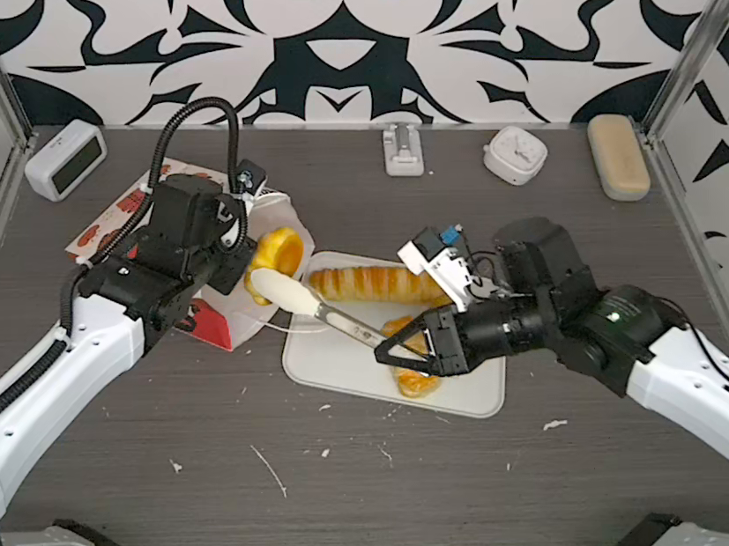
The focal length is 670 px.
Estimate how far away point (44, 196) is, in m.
1.110
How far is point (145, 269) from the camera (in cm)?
61.5
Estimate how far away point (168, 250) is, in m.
0.622
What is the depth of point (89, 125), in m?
1.143
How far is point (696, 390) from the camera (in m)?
0.498
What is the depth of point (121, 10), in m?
1.089
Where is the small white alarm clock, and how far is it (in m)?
(514, 154), 1.150 m
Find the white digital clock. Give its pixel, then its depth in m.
(63, 166), 1.087 m
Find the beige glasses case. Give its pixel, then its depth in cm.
(622, 168), 112.5 cm
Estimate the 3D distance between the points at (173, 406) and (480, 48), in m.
0.776
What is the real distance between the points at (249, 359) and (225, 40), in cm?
54.0
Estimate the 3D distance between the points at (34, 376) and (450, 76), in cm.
91.4
